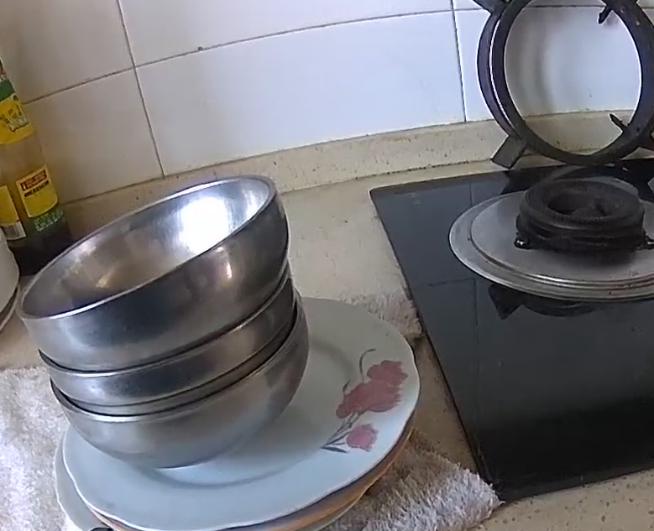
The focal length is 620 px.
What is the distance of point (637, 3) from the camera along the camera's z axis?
2.269 ft

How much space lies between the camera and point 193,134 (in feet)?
2.393

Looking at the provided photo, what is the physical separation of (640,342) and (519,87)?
1.422 feet

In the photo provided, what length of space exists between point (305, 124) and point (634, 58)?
43.7 centimetres

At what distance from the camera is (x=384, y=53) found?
704mm

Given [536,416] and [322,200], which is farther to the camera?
[322,200]

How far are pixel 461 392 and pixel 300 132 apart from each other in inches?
17.66

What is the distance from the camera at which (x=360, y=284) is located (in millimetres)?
514

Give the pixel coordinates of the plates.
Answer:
[350,413]

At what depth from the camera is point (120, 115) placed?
0.710 meters

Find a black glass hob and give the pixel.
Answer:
[619, 346]

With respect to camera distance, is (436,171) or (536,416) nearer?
(536,416)

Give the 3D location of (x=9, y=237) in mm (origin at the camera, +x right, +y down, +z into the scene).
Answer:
(-346, -43, 626)

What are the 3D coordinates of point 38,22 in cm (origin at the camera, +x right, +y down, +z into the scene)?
(-33.6, -30.5, 65.1)

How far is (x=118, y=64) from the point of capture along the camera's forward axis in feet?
2.242

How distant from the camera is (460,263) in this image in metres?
0.519

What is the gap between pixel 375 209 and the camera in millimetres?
651

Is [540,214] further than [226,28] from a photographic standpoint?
No

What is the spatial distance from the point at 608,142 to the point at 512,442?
0.560m
